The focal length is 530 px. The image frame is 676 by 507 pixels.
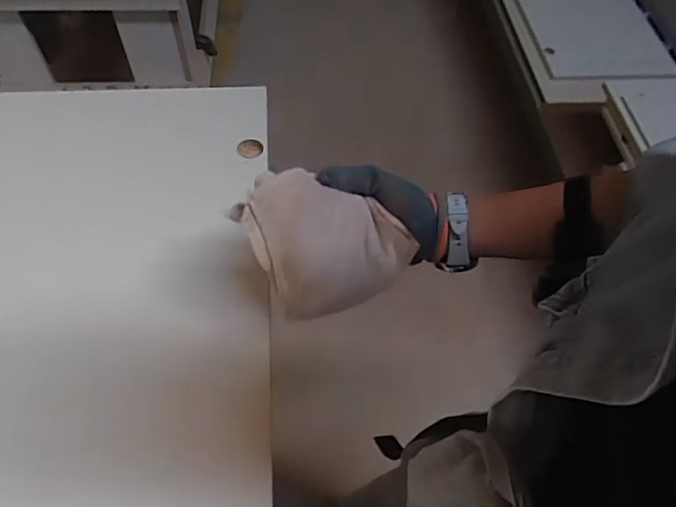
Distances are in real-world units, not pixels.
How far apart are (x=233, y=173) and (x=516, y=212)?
16.24 inches

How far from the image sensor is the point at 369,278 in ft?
1.52

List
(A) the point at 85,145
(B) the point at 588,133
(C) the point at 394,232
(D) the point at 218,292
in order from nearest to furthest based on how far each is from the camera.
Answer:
(C) the point at 394,232
(D) the point at 218,292
(A) the point at 85,145
(B) the point at 588,133

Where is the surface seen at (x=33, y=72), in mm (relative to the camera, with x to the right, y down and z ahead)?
(-915, -545, 1553)

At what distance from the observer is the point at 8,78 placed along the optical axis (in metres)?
1.56

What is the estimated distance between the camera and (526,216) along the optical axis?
486mm

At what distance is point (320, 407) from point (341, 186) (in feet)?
2.56

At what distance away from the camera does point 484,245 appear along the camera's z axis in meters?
0.50

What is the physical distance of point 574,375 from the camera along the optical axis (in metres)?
0.26

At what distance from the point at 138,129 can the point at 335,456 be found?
2.655 ft

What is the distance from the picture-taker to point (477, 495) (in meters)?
0.33

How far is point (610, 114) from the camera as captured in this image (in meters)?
1.39

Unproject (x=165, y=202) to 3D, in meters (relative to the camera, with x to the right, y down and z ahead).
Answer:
(-0.245, -0.073, 0.743)

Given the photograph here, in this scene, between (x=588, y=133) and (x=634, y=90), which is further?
(x=588, y=133)

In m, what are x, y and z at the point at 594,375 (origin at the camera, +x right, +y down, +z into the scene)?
(0.121, 0.058, 0.255)

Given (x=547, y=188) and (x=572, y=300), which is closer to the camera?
(x=572, y=300)

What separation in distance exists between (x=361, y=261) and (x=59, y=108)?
1.681 ft

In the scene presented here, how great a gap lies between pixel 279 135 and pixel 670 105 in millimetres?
1154

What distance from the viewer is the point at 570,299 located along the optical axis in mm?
290

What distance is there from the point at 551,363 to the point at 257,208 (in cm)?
24.2

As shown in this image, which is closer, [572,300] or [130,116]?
[572,300]

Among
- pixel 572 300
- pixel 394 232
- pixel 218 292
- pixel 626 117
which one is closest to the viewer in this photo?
pixel 572 300

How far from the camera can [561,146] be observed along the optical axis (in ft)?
5.82
